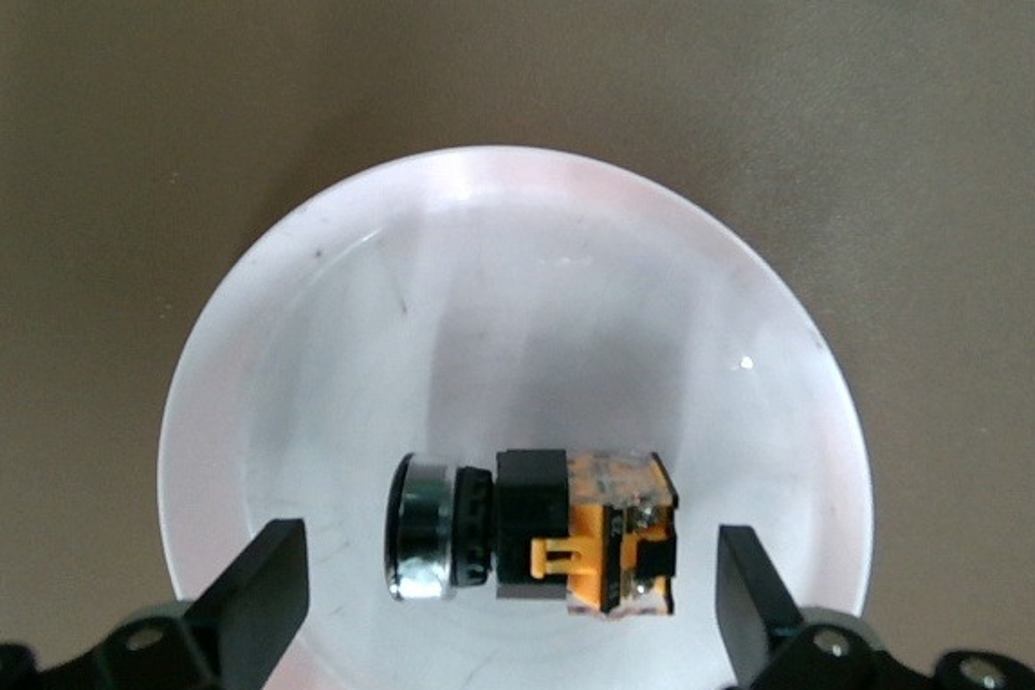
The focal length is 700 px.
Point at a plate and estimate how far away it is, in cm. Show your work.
Position in the image: (471, 303)
Edge pixels: (163, 432), (860, 432)
Apparent size = 860 - 163 = 697 px
Actual size: about 17.9 cm
Distance = focal length * actual size / apparent size = 700 * 17.9 / 697 = 18.0 cm
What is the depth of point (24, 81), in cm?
20.7
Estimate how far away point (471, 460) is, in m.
0.195
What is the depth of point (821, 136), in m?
0.180
